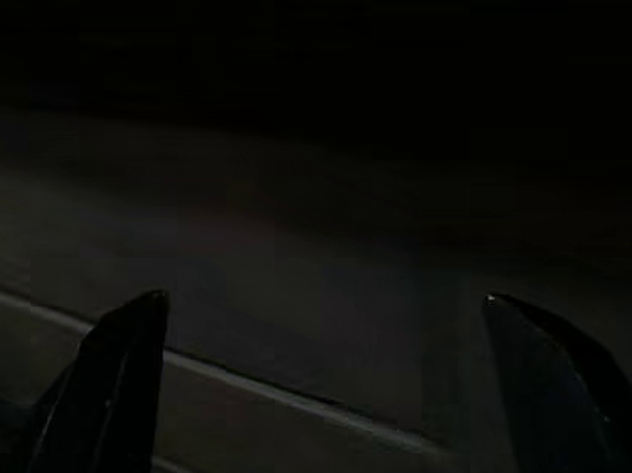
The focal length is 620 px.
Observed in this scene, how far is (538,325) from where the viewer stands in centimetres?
9.6

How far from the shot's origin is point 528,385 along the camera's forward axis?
0.319ft

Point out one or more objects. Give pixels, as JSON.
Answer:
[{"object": "cabinet", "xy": [327, 308]}]

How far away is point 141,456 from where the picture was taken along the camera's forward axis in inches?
3.37

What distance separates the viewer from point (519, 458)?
0.327ft

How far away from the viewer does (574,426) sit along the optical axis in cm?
8.4

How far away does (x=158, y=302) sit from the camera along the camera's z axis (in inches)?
3.91

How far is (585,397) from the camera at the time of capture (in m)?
0.08

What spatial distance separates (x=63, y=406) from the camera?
0.245 ft
